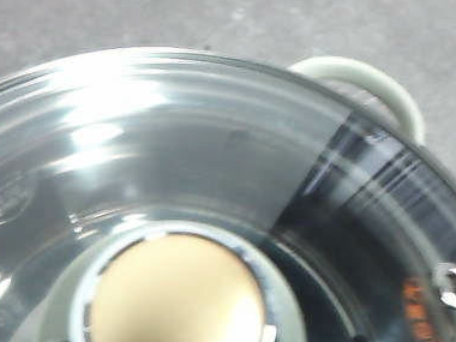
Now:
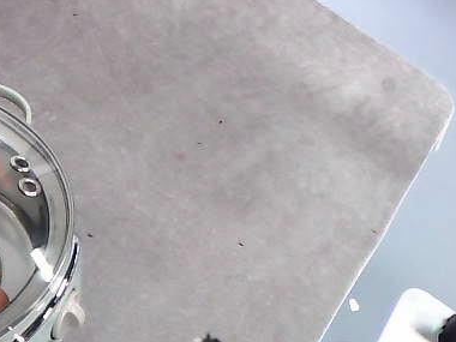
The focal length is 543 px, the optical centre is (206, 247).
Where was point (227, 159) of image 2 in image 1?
out of view
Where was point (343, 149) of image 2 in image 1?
out of view
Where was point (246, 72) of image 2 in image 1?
out of view
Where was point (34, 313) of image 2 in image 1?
out of view
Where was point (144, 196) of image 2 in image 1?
out of view
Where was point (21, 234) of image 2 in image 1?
out of view
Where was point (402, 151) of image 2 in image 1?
out of view
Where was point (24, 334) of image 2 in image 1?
out of view
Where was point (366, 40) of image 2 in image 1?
out of view
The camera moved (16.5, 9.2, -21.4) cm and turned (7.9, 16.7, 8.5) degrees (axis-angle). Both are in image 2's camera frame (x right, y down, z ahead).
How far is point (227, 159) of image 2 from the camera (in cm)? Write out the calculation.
Match in image 1: out of view, so can't triangulate
Depth ≈ 67.7 cm
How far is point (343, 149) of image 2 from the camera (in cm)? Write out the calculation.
Match in image 1: out of view, so can't triangulate
Depth ≈ 74.5 cm
